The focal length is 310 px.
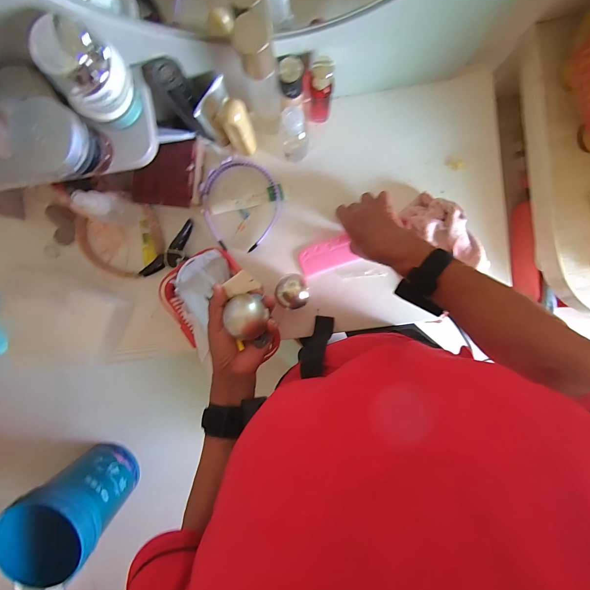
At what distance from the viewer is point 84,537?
37.49 inches

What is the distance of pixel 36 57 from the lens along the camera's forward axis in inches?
11.11

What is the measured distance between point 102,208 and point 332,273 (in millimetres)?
359

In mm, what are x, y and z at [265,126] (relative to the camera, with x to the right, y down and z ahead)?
(-45, -261, 477)

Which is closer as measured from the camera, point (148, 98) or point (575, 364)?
point (575, 364)

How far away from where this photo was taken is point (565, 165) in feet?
1.472

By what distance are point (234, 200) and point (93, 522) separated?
1.166 meters

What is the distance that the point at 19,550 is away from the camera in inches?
38.37

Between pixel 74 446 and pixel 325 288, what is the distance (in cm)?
183.1

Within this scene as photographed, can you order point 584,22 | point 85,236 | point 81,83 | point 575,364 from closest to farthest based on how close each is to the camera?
point 575,364 → point 81,83 → point 584,22 → point 85,236

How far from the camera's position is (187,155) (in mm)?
486

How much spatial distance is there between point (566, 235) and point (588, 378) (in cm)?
31.6

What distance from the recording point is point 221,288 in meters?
0.370

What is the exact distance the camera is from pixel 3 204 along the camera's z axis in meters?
0.490

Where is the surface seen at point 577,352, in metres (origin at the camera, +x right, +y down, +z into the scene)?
(0.241, 0.049, 0.267)

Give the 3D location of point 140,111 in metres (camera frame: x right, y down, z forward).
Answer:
(-0.187, -0.222, 0.373)

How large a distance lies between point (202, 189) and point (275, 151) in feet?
0.435

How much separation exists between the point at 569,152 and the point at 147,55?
0.569m

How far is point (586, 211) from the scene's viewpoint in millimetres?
458

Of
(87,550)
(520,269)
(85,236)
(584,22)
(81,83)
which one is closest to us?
(81,83)

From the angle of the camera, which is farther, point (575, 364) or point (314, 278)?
point (314, 278)

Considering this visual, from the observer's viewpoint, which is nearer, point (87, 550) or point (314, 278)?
point (314, 278)

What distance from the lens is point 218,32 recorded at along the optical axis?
38.4cm
